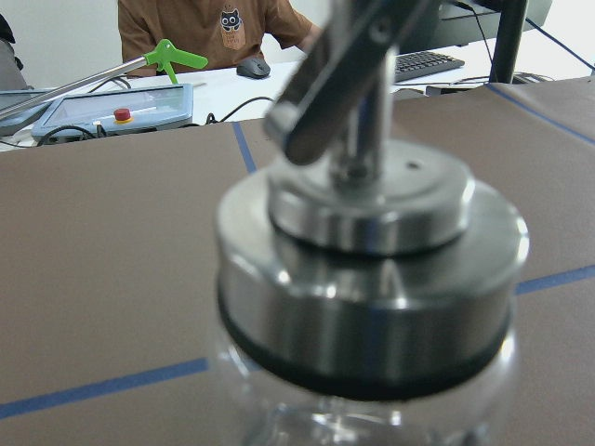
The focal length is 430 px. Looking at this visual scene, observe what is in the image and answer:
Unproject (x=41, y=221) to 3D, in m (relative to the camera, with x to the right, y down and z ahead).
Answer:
(-0.241, 0.000, 0.402)

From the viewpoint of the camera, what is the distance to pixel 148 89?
3.196 feet

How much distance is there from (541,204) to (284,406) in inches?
12.24

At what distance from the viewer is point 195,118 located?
88.4cm

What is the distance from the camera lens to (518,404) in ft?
0.77

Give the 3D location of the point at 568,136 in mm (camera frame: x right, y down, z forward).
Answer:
(331, -105, 526)

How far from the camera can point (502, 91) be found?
0.66 m

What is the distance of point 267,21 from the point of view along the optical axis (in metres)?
1.43

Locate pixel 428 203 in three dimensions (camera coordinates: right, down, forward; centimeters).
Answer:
(7.5, -1.1, 24.8)

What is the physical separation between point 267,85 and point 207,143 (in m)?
0.58

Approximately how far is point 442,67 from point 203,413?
1.08m

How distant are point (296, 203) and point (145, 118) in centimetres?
67.8

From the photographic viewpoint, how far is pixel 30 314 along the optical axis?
0.994 ft

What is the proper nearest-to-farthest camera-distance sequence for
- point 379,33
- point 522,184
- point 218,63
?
point 379,33, point 522,184, point 218,63

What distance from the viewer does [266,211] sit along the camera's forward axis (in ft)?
0.89

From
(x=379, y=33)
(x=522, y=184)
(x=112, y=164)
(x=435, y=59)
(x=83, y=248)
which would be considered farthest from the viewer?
(x=435, y=59)

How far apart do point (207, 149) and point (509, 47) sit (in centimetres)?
56.2

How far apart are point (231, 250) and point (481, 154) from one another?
357mm

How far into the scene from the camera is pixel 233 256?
24.5 centimetres

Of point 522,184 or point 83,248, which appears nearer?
point 83,248

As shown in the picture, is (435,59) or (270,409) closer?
(270,409)

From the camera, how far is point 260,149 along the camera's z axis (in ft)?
1.71

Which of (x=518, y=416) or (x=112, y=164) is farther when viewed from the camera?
(x=112, y=164)
